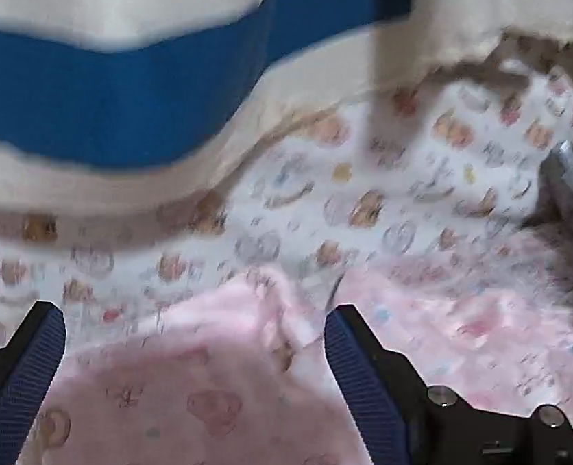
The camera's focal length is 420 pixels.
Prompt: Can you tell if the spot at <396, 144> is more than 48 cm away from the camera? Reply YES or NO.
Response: NO

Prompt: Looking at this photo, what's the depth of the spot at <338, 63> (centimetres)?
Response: 26.5 cm

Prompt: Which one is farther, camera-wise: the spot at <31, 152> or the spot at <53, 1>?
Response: the spot at <31, 152>

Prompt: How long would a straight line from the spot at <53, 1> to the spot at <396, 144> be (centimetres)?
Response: 25.5 cm

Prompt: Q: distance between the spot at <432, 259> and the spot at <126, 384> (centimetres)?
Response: 26.4 cm

